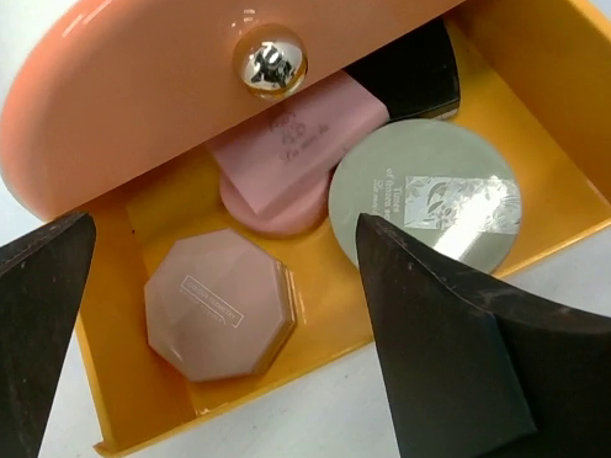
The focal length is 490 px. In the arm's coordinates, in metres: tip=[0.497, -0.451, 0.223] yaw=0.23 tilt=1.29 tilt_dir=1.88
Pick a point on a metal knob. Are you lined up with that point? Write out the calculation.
Metal knob: pixel (269, 65)
Where the gripper would land, going straight down: (267, 266)
Gap right in the image ≈ 0.019 m
Gap up in the image ≈ 0.042 m
Image right, in the arm's axes = (cos(yaw), sin(yaw)) = (cos(0.23), sin(0.23)) = (0.974, 0.228)
Image up, in the arm's axes = (-sin(yaw), cos(yaw)) = (-0.228, 0.974)
Move = gap right · image right + gap up · image up = 0.019 · (0.974, 0.228) + 0.042 · (-0.228, 0.974) = (0.009, 0.045) m
Target = tip + move = (0.497, -0.451) + (0.009, 0.045) = (0.506, -0.406) m
Length of the move = √(0.009² + 0.045²) = 0.046 m
Lined up (within 0.02 m)? 0.046 ≥ 0.02, so no
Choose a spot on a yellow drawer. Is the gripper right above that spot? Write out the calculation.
Yellow drawer: pixel (557, 56)
Where the gripper would land, going straight down: (267, 266)
Gap right in the image ≈ 0.124 m
Gap up in the image ≈ 0.076 m
Image right, in the arm's axes = (cos(yaw), sin(yaw)) = (cos(0.23), sin(0.23)) = (0.974, 0.228)
Image up, in the arm's axes = (-sin(yaw), cos(yaw)) = (-0.228, 0.974)
Move = gap right · image right + gap up · image up = 0.124 · (0.974, 0.228) + 0.076 · (-0.228, 0.974) = (0.103, 0.102) m
Target = tip + move = (0.497, -0.451) + (0.103, 0.102) = (0.600, -0.349) m
Length of the move = √(0.103² + 0.102²) = 0.145 m
Lined up (within 0.02 m)? 0.145 ≥ 0.02, so no
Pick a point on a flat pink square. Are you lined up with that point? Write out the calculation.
Flat pink square: pixel (303, 134)
Where the gripper would land, going straight down: (267, 266)
Gap right in the image ≈ 0.018 m
Gap up in the image ≈ 0.056 m
Image right, in the arm's axes = (cos(yaw), sin(yaw)) = (cos(0.23), sin(0.23)) = (0.974, 0.228)
Image up, in the arm's axes = (-sin(yaw), cos(yaw)) = (-0.228, 0.974)
Move = gap right · image right + gap up · image up = 0.018 · (0.974, 0.228) + 0.056 · (-0.228, 0.974) = (0.005, 0.059) m
Target = tip + move = (0.497, -0.451) + (0.005, 0.059) = (0.502, -0.392) m
Length of the move = √(0.005² + 0.059²) = 0.059 m
Lined up (within 0.02 m)? 0.059 ≥ 0.02, so no
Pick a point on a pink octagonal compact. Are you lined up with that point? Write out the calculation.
Pink octagonal compact: pixel (219, 304)
Where the gripper would land, going straight down: (267, 266)
Gap right in the image ≈ -0.021 m
Gap up in the image ≈ -0.016 m
Image right, in the arm's axes = (cos(yaw), sin(yaw)) = (cos(0.23), sin(0.23)) = (0.974, 0.228)
Image up, in the arm's axes = (-sin(yaw), cos(yaw)) = (-0.228, 0.974)
Move = gap right · image right + gap up · image up = -0.021 · (0.974, 0.228) + (-0.016) · (-0.228, 0.974) = (-0.017, -0.020) m
Target = tip + move = (0.497, -0.451) + (-0.017, -0.020) = (0.480, -0.471) m
Length of the move = √((-0.017)² + (-0.020)²) = 0.026 m
Lined up (within 0.02 m)? 0.026 ≥ 0.02, so no
